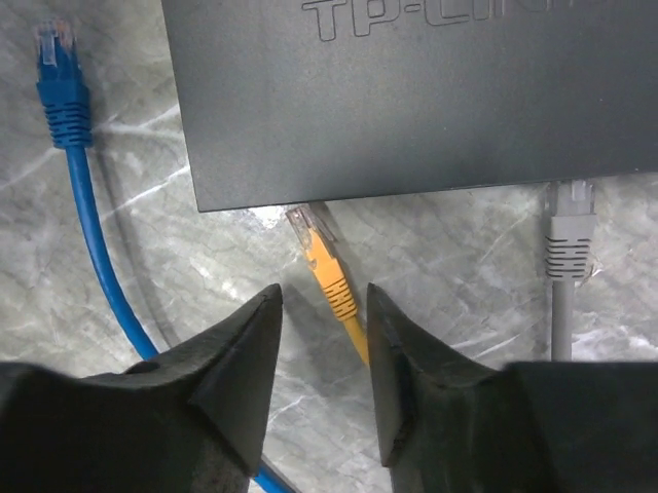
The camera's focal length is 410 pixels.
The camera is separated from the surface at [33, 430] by 3 cm.
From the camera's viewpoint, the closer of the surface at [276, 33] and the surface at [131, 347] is the surface at [276, 33].
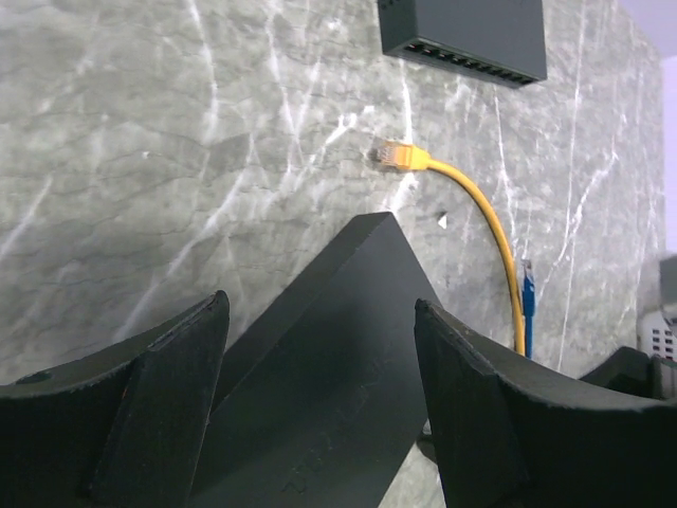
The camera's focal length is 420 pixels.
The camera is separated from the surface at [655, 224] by 61 cm.
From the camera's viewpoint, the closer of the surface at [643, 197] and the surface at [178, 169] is the surface at [178, 169].
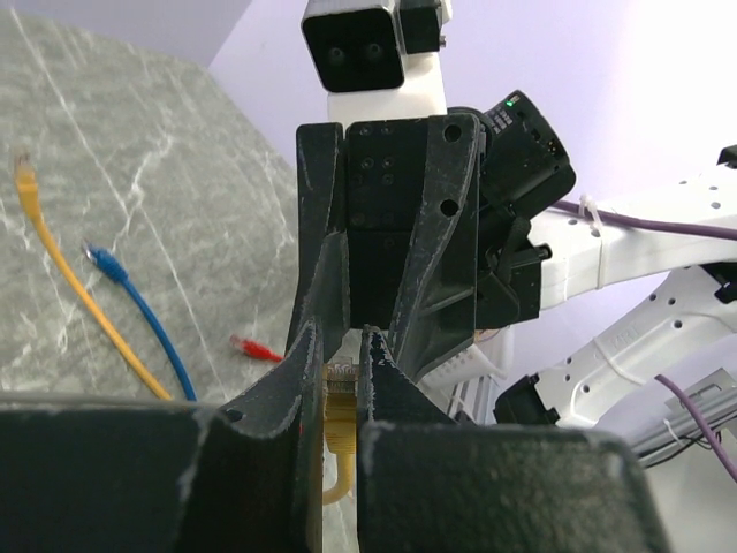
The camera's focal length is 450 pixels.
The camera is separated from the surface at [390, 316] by 22 cm.
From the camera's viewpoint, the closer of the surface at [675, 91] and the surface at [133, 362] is the surface at [133, 362].
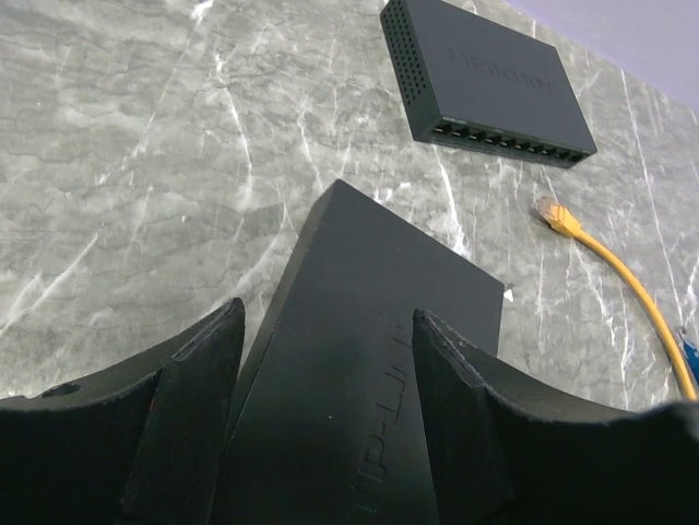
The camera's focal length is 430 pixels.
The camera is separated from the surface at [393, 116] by 26 cm.
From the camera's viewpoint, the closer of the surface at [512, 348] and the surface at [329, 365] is the surface at [329, 365].
